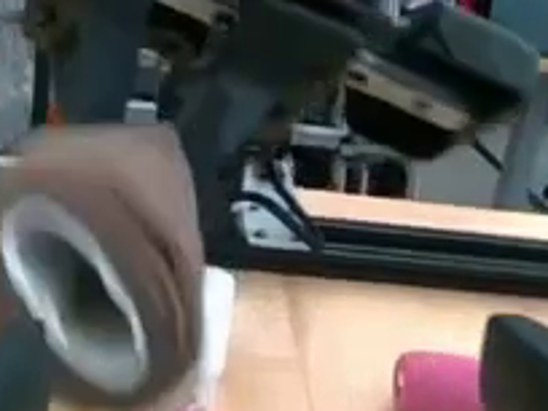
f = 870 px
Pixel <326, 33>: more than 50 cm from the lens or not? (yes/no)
No.
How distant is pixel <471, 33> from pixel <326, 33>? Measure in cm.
5.0 cm.
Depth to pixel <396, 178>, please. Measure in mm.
2450 mm.
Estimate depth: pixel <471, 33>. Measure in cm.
24.6 cm.
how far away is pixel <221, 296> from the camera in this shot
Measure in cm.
47.2 cm.
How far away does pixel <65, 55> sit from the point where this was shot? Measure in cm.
20.7 cm.
